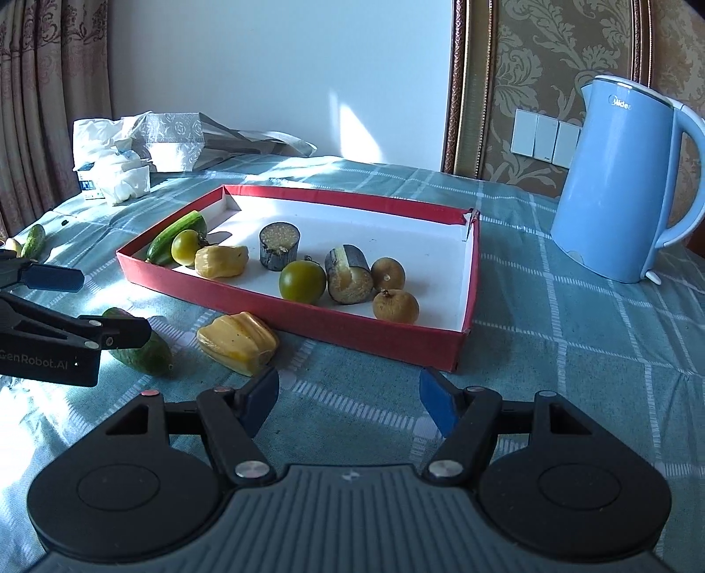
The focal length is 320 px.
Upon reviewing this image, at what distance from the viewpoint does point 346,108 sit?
0.694 m

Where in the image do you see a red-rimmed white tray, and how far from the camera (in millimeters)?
(309,324), 213 millimeters

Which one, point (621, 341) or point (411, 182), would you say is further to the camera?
point (411, 182)

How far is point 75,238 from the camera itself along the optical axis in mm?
374

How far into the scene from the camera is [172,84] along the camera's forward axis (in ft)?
2.603

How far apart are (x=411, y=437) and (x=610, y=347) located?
0.196 meters

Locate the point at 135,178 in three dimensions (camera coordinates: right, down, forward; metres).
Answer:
(-0.369, -0.198, 0.457)

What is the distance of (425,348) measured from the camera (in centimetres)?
19.3

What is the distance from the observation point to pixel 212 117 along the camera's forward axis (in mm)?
822

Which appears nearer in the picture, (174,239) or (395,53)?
(174,239)

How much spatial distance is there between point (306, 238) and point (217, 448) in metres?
0.289

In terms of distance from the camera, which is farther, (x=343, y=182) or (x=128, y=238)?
(x=343, y=182)

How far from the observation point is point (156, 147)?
0.555 m

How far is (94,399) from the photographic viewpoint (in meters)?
0.169

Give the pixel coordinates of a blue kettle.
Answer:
(626, 185)

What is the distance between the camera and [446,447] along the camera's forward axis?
0.063m

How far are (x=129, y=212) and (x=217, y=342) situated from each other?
1.285 ft

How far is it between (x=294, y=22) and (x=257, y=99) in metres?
0.239

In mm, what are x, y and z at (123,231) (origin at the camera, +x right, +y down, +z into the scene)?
(-315, -86, 376)
